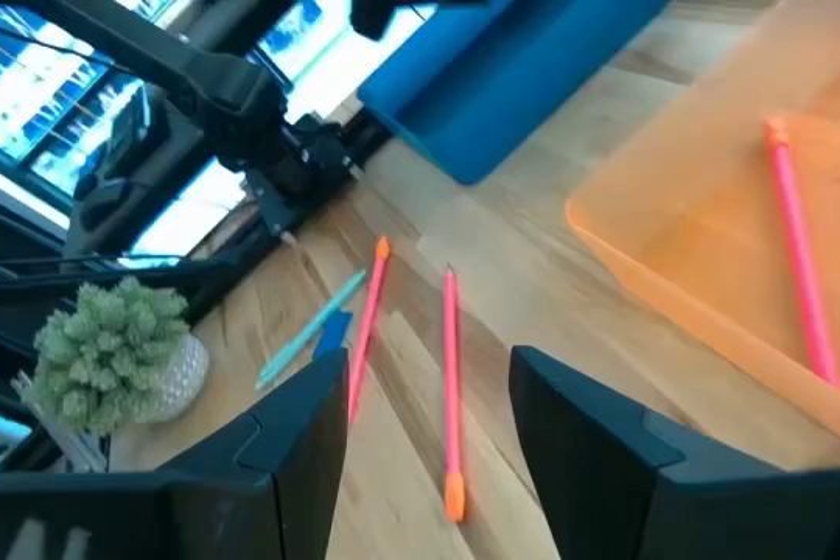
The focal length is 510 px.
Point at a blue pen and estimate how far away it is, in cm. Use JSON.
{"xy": [287, 355], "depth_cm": 45.9}
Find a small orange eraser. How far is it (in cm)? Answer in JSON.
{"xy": [456, 479], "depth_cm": 29.0}
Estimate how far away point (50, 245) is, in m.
2.746
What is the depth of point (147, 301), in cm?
47.3
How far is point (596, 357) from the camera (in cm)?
29.1
